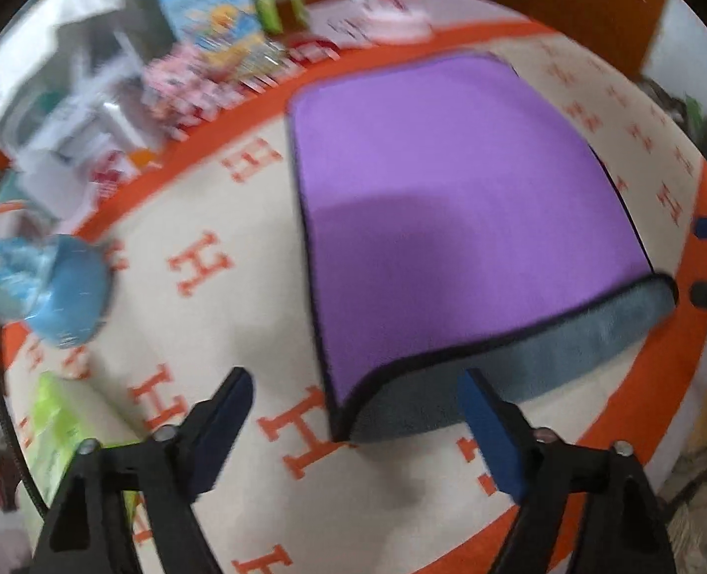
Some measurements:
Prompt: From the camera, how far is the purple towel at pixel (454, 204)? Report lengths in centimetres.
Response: ~20.7cm

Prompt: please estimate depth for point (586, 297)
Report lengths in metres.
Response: ~0.172m

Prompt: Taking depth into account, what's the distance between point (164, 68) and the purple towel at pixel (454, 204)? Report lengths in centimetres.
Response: ~37.3cm

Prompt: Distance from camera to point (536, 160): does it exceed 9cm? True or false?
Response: true

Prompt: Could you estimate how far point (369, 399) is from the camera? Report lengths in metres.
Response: ~0.143m

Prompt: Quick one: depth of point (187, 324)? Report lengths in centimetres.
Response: ~19.7cm

